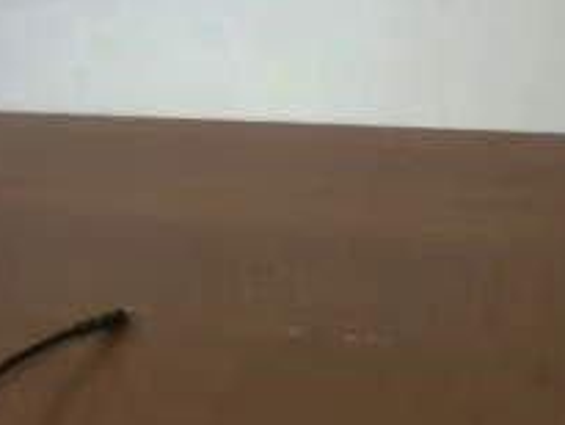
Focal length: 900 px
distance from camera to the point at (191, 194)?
Approx. 0.569 metres.

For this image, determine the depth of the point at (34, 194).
Approx. 0.588 metres.

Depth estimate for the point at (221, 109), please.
Approx. 0.672 metres.

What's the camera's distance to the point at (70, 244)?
Approx. 0.528 metres.

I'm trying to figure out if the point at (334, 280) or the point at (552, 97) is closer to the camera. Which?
The point at (334, 280).

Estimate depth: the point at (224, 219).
Approx. 0.538 metres.

